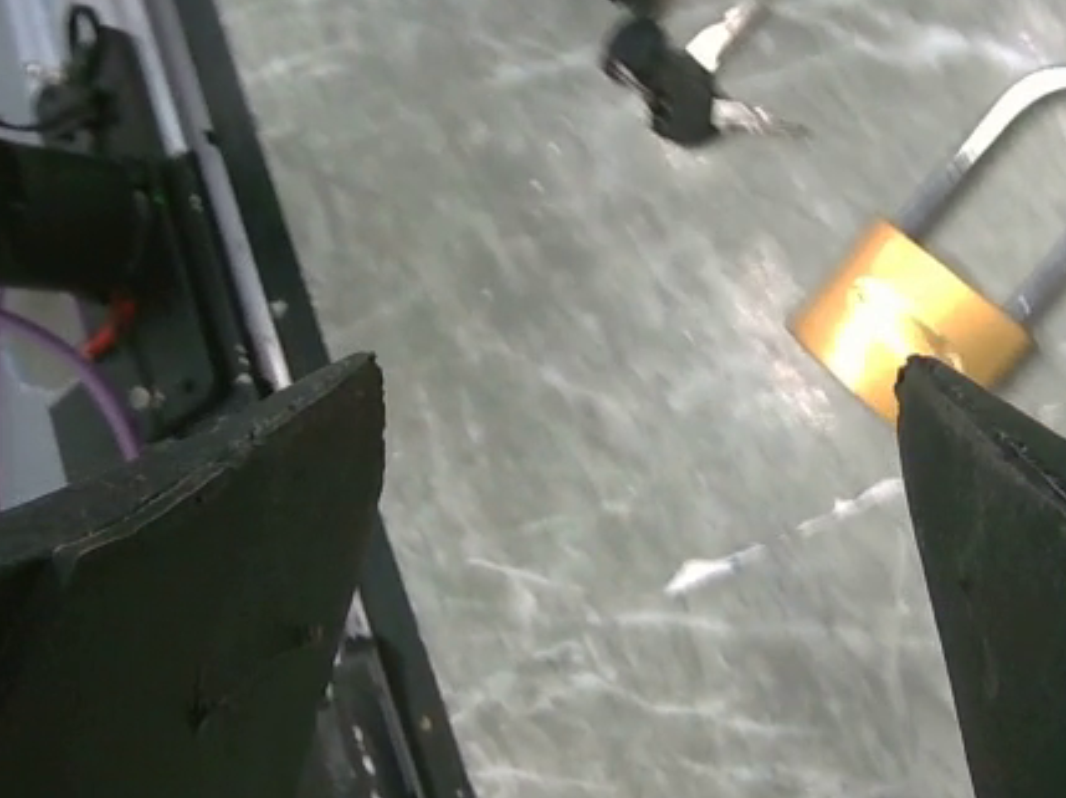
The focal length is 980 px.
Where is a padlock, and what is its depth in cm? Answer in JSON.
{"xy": [890, 307], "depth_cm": 28.2}
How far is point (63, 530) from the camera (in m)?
0.081
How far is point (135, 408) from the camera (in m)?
0.426
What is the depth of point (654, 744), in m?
0.316
